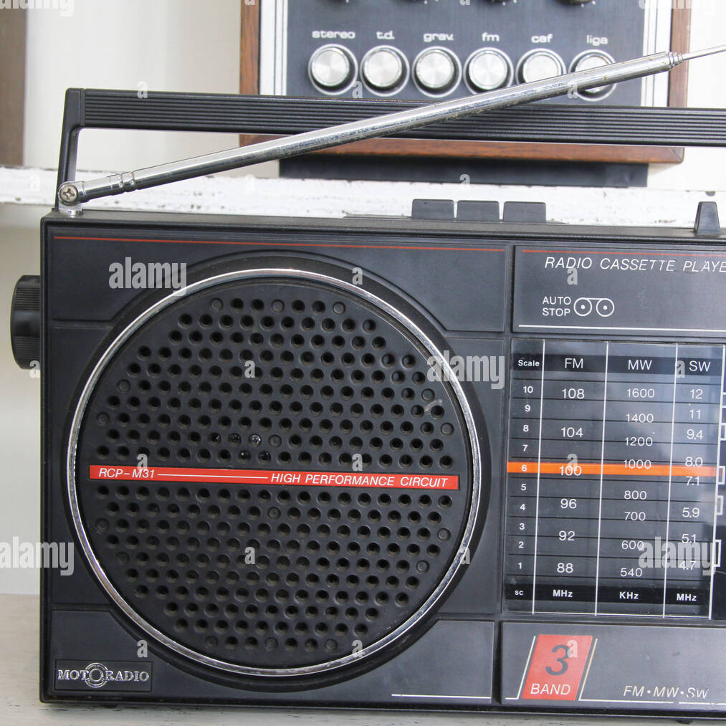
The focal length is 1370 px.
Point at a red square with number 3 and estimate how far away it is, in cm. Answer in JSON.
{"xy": [556, 667], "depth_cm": 52.5}
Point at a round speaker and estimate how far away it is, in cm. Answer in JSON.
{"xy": [276, 470], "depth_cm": 51.9}
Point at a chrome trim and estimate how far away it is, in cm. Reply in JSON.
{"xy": [198, 654], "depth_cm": 52.4}
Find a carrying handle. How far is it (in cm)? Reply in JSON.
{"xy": [353, 111], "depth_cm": 53.9}
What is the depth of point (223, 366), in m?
0.517
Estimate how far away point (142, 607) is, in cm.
52.3
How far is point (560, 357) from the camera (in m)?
0.522
